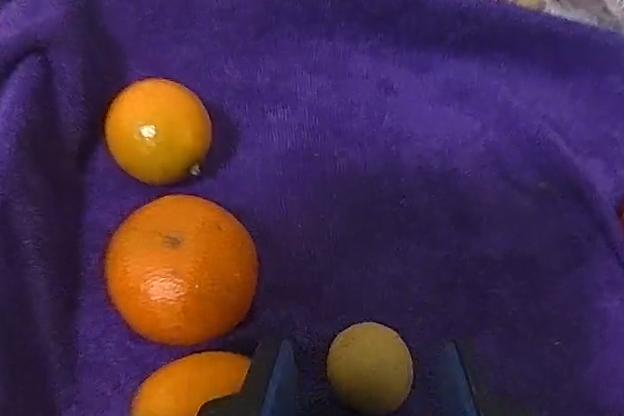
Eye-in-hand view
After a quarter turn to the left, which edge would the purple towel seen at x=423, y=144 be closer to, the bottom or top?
top

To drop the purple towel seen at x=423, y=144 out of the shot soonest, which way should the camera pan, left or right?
left

